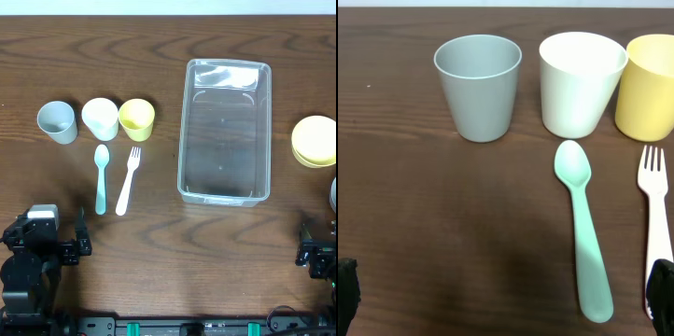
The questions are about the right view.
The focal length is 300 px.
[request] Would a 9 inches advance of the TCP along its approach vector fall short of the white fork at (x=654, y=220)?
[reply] No.
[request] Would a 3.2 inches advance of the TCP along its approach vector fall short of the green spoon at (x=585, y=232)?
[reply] Yes.
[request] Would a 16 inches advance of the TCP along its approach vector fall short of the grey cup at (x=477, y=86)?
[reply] No.
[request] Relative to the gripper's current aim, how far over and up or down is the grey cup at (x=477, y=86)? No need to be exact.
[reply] 1 inch left; 1 inch up.
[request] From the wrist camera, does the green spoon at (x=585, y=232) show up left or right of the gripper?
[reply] Right.
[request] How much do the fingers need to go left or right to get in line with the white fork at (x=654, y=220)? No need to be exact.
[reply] 5 inches right.
